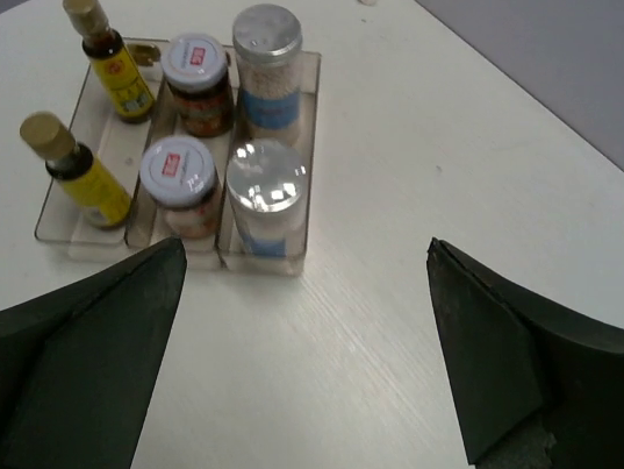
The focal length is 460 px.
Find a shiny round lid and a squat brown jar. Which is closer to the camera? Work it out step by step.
Shiny round lid: at (178, 170), depth ~ 37.9 cm
Squat brown jar: at (193, 59), depth ~ 42.7 cm
Compare the depths: 37.9 < 42.7
Answer: shiny round lid
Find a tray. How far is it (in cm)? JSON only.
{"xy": [119, 143], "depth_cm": 49.5}
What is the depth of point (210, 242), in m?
0.456
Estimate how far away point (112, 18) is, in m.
0.570
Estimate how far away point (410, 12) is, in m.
0.607
